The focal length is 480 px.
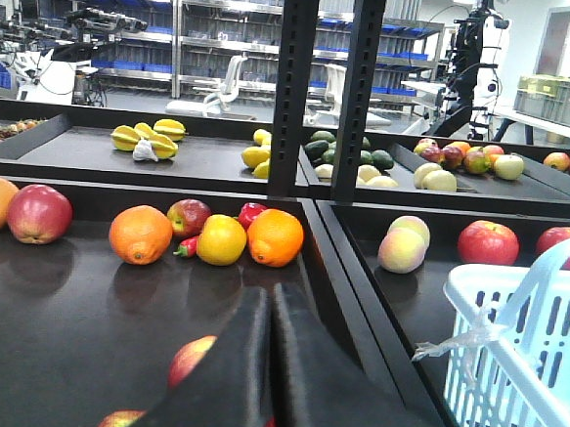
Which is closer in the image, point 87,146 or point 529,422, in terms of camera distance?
point 529,422

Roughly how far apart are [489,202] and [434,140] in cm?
67.2

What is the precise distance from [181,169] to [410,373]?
3.034 feet

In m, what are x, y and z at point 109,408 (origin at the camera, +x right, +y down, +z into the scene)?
(-0.168, 0.188, 0.471)

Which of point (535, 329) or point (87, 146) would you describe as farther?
point (87, 146)

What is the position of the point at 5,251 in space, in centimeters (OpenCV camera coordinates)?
(-43.4, 5.9, 74.8)

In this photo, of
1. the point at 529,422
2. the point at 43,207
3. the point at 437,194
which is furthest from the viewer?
the point at 437,194

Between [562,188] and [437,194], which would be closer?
[437,194]

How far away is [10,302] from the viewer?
0.62 metres

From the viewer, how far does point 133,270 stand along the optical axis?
73.4cm

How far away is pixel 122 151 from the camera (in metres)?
1.37

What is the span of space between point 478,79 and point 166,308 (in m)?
2.21

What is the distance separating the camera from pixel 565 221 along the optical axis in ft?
3.21

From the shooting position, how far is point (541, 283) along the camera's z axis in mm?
361

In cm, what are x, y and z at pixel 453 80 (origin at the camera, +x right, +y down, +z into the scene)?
(88.5, -70.3, 257.3)

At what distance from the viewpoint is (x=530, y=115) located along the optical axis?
8.859ft

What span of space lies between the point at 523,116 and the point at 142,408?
8.971 ft

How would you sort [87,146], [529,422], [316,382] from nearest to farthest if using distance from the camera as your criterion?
[316,382] < [529,422] < [87,146]

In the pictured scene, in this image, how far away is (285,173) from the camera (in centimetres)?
92.9

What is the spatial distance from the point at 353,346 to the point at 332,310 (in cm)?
9.9

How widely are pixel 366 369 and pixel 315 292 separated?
247 millimetres

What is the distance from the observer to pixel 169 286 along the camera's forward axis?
701mm

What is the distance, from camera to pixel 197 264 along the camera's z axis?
2.548 feet
